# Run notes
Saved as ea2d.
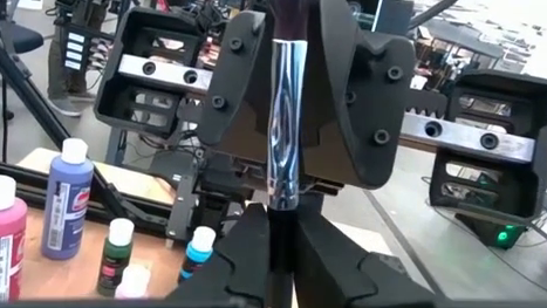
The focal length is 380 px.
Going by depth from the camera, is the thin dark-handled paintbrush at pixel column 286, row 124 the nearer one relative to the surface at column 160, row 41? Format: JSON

{"estimate": true}

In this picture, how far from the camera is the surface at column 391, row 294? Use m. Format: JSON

{"estimate_m": 0.061}

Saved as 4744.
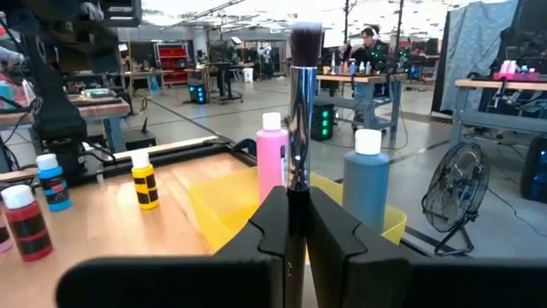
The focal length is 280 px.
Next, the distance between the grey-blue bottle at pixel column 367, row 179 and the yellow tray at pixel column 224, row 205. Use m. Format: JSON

{"estimate_m": 0.270}

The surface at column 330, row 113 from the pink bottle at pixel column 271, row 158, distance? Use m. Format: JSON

{"estimate_m": 3.389}

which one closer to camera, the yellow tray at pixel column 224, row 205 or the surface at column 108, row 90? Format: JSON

{"estimate": "yellow tray at pixel column 224, row 205"}

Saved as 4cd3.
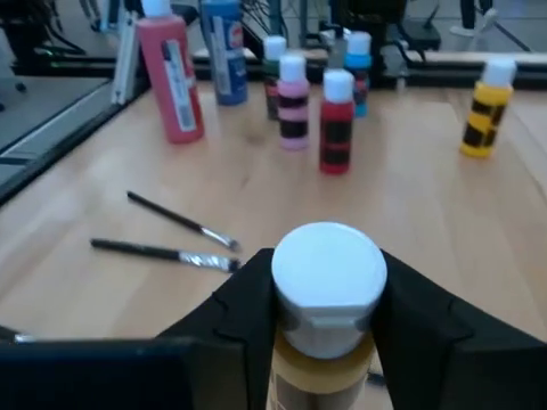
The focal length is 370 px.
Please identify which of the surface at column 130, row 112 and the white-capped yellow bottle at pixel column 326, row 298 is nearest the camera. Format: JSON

{"estimate": "white-capped yellow bottle at pixel column 326, row 298"}

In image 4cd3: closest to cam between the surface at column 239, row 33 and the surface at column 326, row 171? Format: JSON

{"estimate": "surface at column 326, row 171"}

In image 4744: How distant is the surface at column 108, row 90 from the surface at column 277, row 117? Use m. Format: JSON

{"estimate_m": 2.189}

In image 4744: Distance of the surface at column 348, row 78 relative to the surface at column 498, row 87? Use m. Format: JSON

{"estimate_m": 1.430}

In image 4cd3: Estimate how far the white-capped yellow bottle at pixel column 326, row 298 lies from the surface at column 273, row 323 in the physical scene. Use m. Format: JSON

{"estimate_m": 0.016}

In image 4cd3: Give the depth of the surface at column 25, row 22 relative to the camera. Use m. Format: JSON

{"estimate_m": 0.654}

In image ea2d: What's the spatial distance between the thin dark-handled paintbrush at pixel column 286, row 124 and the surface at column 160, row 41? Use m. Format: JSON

{"estimate_m": 0.113}

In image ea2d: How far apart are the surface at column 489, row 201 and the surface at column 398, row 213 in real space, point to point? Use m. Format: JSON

{"estimate_m": 3.251}

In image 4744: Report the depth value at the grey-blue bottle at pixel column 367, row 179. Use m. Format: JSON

{"estimate_m": 0.253}

